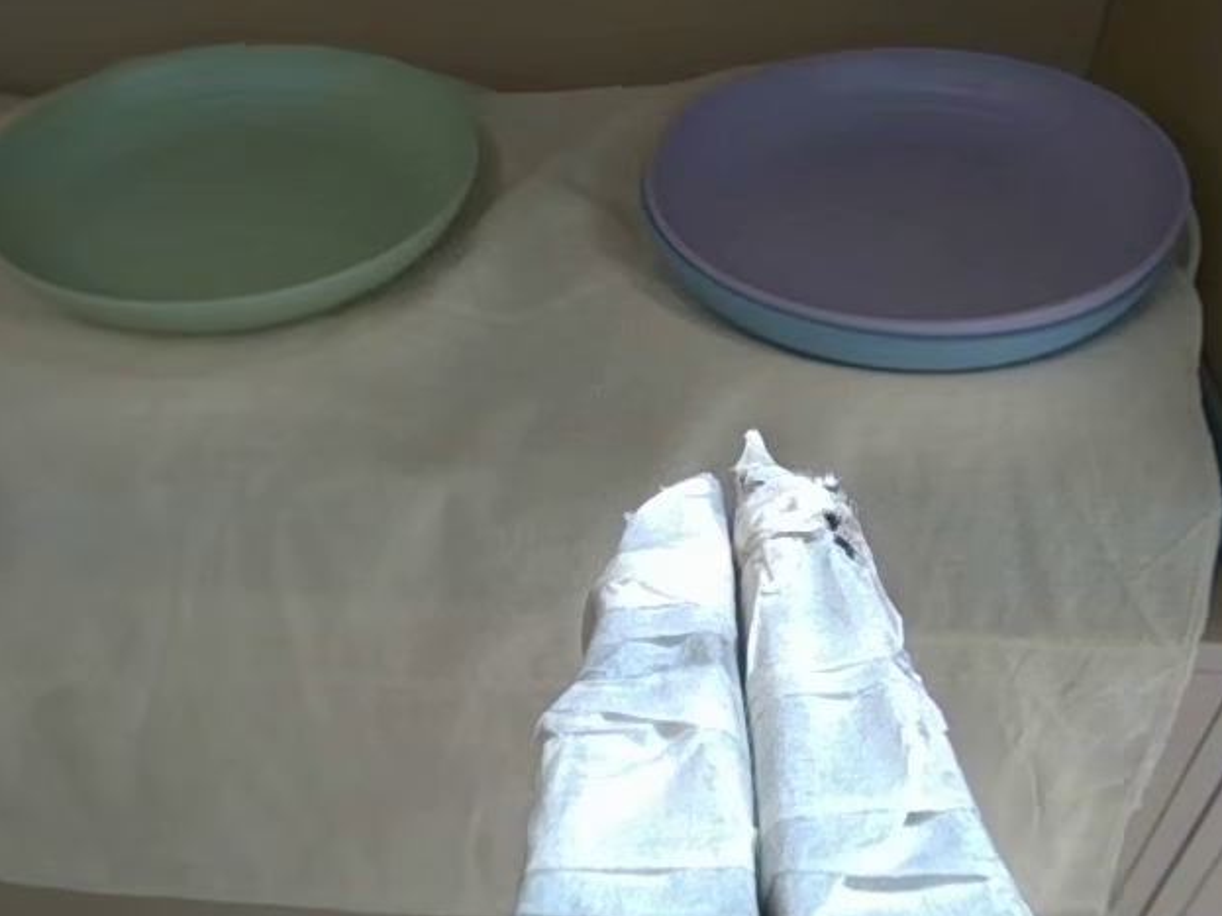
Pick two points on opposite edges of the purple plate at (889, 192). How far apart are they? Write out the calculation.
Physical span ≈ 19.1 cm
Edges: (644, 192), (1187, 192)
Span in pixels = 1187 - 644 = 543 px
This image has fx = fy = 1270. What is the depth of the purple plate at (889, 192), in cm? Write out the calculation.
Depth = focal length · physical span / span in pixels = 1270 · 19.1 / 543 = 44.7 cm
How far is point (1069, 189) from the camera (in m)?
0.47
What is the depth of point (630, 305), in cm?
44.9
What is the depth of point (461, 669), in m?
0.44
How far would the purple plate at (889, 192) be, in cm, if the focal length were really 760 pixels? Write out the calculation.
Depth = focal length · physical span / span in pixels = 760 · 19.1 / 543 = 26.7 cm
